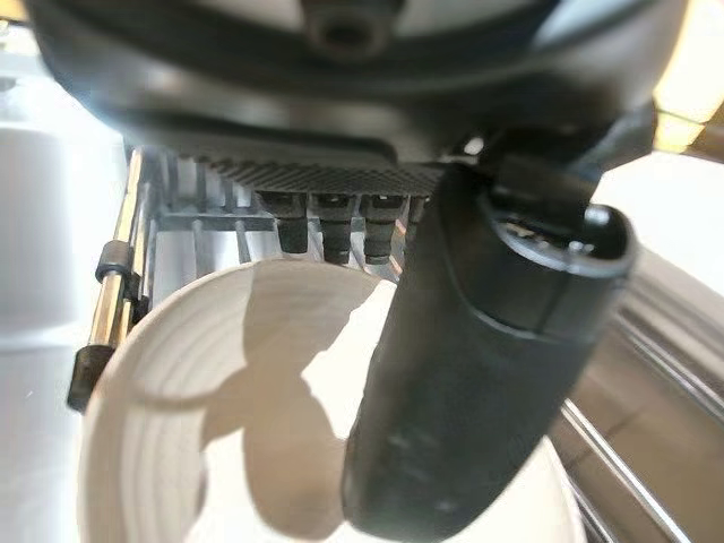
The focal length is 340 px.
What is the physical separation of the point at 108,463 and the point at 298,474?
0.062 metres

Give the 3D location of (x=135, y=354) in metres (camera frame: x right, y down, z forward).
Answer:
(-0.081, 0.024, 0.116)

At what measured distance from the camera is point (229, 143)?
0.062 m

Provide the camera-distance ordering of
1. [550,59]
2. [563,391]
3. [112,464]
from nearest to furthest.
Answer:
[550,59] < [563,391] < [112,464]

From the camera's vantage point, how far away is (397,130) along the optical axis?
0.058 meters

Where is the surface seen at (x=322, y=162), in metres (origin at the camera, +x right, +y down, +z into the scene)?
(-0.011, -0.024, 0.069)

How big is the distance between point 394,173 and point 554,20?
0.038 meters

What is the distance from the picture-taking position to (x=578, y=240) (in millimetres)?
58

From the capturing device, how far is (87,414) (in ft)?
0.333

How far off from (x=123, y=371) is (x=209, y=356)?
29 millimetres

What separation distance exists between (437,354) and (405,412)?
0.017 meters

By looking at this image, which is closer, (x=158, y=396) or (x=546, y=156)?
(x=546, y=156)

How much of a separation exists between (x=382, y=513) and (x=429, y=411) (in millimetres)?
46

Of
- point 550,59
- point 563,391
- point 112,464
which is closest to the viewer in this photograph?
point 550,59

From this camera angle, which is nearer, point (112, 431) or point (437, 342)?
point (437, 342)

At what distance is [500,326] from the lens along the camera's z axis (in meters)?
0.055

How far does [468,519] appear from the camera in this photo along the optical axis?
0.088 meters

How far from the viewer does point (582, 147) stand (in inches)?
2.12

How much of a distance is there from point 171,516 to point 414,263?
0.126 meters

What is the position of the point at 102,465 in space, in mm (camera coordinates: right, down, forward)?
(-83, 55, 104)

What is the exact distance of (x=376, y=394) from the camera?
76mm

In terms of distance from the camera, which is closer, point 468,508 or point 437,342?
point 437,342

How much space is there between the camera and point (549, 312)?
54 millimetres
